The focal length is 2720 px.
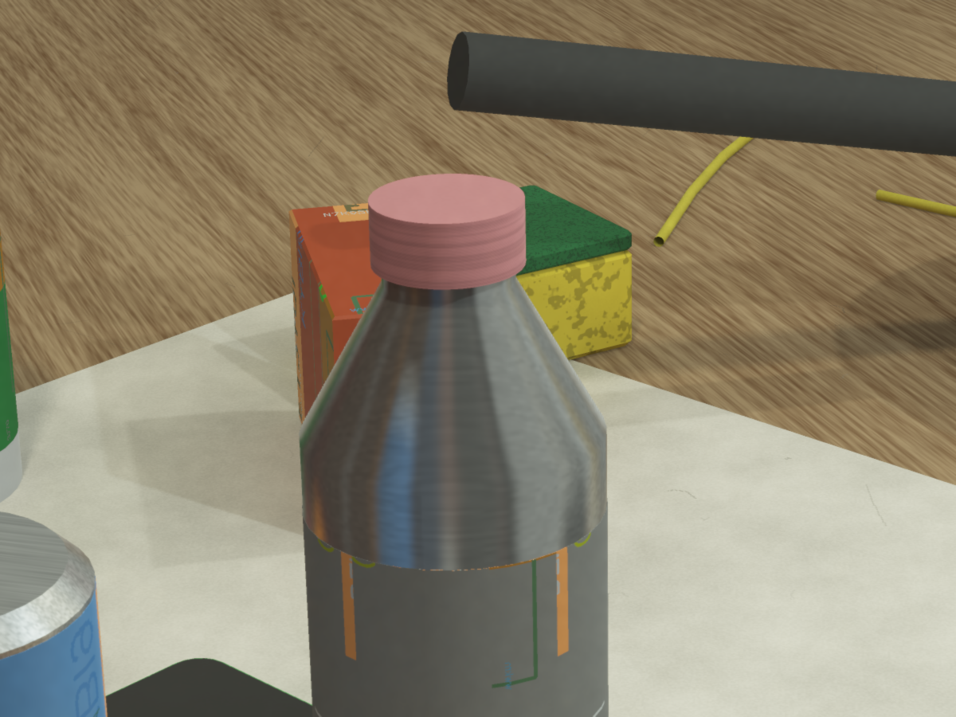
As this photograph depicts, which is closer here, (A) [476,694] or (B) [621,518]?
(A) [476,694]

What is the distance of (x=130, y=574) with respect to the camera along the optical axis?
0.729 metres

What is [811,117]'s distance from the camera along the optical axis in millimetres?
780

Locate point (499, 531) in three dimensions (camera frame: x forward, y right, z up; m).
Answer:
(0.514, 0.004, -0.033)

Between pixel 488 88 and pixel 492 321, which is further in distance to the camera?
pixel 488 88

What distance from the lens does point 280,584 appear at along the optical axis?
2.368 ft

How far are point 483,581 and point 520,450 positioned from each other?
0.026m

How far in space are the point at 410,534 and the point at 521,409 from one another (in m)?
0.032

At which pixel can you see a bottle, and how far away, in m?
(454,481), 0.510 m

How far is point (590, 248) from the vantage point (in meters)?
0.852

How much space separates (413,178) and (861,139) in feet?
0.942

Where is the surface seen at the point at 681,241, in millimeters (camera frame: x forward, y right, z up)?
(966, 72, 41)

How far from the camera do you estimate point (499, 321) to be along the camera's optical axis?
516mm

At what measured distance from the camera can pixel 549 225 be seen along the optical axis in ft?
2.845

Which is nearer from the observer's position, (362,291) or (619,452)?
(362,291)

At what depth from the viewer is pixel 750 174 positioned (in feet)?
3.395

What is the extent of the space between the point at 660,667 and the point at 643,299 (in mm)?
257

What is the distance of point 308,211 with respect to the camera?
797 millimetres
